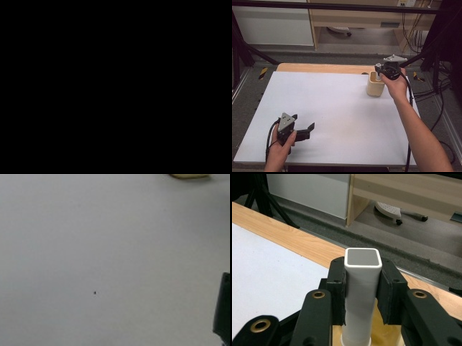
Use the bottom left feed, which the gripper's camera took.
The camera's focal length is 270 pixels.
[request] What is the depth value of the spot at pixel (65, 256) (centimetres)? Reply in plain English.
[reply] The distance between the lens and the spot at pixel (65, 256) is 24 centimetres.
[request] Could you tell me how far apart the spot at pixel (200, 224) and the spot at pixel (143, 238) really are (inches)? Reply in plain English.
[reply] The spot at pixel (200, 224) and the spot at pixel (143, 238) are 3 inches apart.
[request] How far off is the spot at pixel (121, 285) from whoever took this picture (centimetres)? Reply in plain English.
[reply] The range from the camera to the spot at pixel (121, 285) is 23 centimetres.
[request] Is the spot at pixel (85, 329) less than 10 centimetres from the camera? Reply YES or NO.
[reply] NO.
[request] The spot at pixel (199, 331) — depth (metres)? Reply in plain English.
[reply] The distance from the camera to the spot at pixel (199, 331) is 0.21 metres.
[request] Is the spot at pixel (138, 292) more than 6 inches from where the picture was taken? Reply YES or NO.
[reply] YES.
